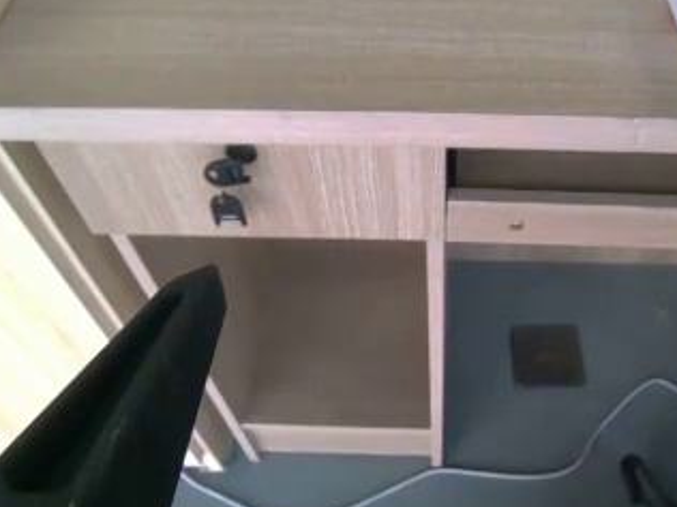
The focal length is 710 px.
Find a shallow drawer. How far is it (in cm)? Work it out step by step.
Position in the image: (326, 191)
Endpoints: (64, 187), (439, 194)
Size in the image = √((439 - 64)² + (194 - 187)²) = 375 px
Actual size ≈ 28.0 cm
Distance = focal length · actual size / size in the image = 710 · 28.0 / 375 = 53.0 cm
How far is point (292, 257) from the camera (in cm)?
109.4
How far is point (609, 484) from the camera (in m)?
1.025
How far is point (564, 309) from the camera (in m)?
1.183
